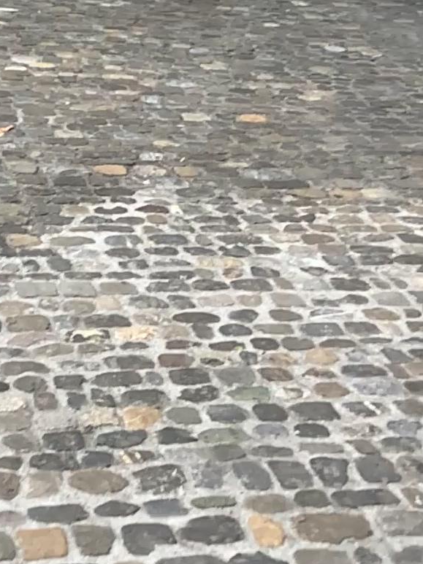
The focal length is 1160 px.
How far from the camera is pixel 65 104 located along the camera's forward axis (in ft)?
15.1

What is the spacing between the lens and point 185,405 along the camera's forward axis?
101 inches

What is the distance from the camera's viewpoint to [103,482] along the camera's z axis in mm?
2247

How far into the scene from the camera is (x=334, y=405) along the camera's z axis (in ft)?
8.69

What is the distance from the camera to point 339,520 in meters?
2.24

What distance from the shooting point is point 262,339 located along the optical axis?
9.52 feet

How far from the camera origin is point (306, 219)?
3725mm

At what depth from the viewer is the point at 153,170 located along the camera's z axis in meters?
3.99
